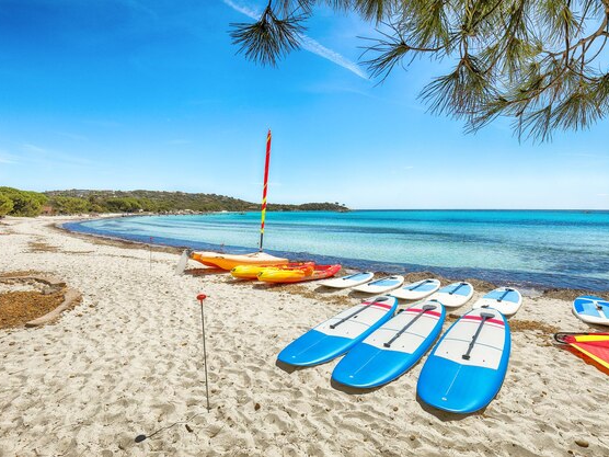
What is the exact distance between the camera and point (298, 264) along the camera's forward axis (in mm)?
12170

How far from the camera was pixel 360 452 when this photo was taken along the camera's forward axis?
2.85m

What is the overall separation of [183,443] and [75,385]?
200 cm

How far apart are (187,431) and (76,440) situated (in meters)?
1.04

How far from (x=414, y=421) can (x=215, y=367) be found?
112 inches

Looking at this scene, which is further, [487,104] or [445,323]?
[445,323]

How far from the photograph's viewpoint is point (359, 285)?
10.2 metres

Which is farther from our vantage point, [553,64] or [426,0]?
[553,64]

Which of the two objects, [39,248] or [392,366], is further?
[39,248]

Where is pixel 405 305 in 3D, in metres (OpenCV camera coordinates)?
(2.85, 2.15, 8.15)

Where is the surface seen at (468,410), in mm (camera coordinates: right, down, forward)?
(1859, 2060, 3267)

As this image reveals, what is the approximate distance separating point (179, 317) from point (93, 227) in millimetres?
46418

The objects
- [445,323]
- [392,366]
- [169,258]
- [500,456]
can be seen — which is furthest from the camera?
[169,258]

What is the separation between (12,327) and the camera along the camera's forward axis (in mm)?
5804

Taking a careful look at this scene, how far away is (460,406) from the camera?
333cm

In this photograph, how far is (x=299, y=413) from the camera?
344 cm

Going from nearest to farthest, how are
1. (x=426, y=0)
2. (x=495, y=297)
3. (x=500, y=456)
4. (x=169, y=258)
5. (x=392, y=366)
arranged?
(x=426, y=0) → (x=500, y=456) → (x=392, y=366) → (x=495, y=297) → (x=169, y=258)

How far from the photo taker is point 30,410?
344 centimetres

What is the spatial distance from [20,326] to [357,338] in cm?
636

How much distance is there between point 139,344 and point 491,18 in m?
6.43

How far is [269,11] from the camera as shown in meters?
2.90

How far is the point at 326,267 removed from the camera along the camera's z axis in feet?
41.4

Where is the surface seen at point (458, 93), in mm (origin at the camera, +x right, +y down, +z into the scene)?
(1510, -1312, 2830)
